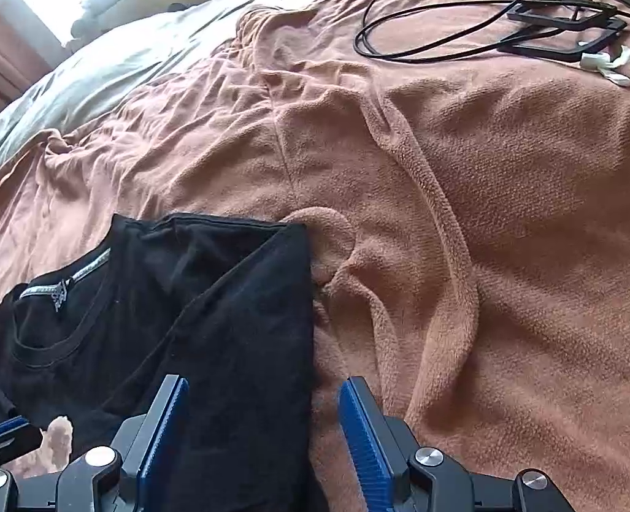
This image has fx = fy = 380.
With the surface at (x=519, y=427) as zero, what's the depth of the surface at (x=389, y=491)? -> -6.2cm
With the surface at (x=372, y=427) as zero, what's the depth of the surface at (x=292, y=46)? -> 29.6cm
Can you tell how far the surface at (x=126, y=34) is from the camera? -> 78.8cm
